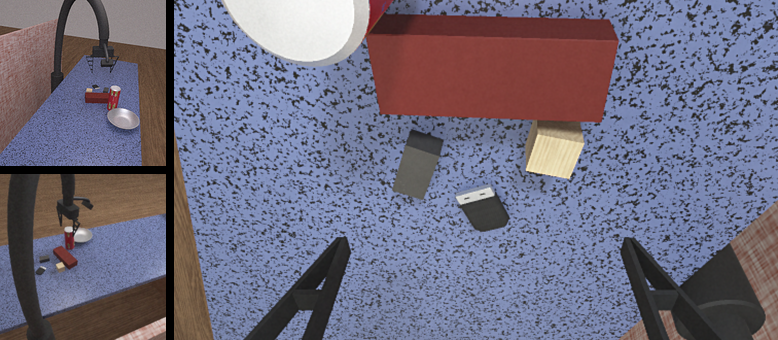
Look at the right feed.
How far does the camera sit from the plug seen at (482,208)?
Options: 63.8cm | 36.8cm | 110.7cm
36.8cm
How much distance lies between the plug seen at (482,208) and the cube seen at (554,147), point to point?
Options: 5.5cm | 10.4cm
10.4cm
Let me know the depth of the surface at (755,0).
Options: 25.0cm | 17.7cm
25.0cm
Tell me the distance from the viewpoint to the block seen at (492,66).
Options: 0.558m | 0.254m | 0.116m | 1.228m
0.254m
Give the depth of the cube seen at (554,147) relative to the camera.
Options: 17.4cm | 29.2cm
29.2cm
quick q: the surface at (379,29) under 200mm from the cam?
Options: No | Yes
No
